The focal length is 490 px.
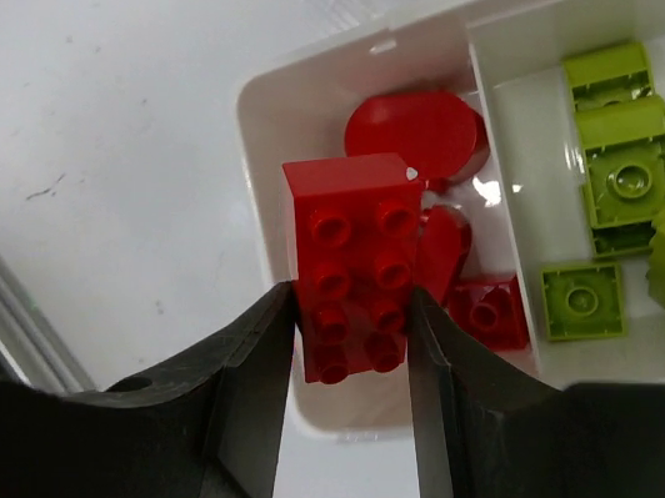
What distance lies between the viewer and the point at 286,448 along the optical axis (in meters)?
0.299

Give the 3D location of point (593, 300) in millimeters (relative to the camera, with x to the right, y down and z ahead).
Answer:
(112, 22, 202)

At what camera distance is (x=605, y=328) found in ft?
0.659

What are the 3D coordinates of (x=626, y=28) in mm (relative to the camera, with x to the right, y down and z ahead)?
(116, -87, 181)

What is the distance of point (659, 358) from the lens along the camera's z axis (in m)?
0.168

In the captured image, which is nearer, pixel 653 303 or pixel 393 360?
pixel 393 360

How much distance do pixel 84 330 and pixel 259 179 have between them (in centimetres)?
23.5

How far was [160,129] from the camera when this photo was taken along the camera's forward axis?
0.313 m

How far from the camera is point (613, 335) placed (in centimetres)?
19.9

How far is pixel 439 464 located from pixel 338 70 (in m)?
0.152

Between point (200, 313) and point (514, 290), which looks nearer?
point (514, 290)

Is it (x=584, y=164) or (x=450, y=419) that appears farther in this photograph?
(x=584, y=164)

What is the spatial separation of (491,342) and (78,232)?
283mm

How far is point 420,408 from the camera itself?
9.8 cm

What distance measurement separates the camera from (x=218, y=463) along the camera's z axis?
7.6 centimetres

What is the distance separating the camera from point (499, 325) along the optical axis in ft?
0.717

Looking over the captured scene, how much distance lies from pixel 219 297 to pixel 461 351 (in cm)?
23.5

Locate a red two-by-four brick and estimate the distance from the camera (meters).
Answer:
[353, 250], 0.120 meters
